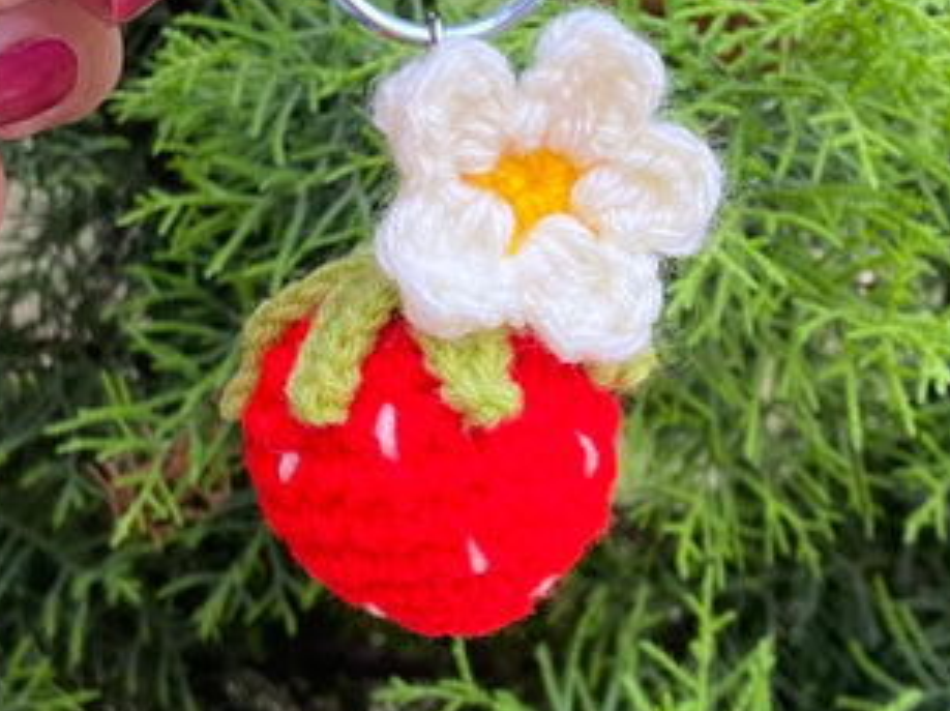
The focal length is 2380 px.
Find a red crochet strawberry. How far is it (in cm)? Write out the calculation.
Pixel: (420, 454)
Opposite edges: (249, 352), (582, 551)
Size in pixels = √((582 - 249)² + (551 - 352)²) = 388 px
True size ≈ 4.3 cm
Depth = focal length · true size / size in pixels = 2380 · 4.3 / 388 = 26.4 cm
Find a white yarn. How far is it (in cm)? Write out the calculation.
Pixel: (557, 249)
Opposite edges: (377, 100), (687, 253)
Size in pixels = √((687 - 377)² + (253 - 100)²) = 346 px
True size ≈ 3.8 cm
Depth = focal length · true size / size in pixels = 2380 · 3.8 / 346 = 26.1 cm
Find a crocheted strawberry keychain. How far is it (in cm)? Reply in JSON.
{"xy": [479, 312], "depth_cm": 25.8}
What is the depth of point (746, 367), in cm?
32.2
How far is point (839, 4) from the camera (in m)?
0.28
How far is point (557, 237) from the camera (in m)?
0.27
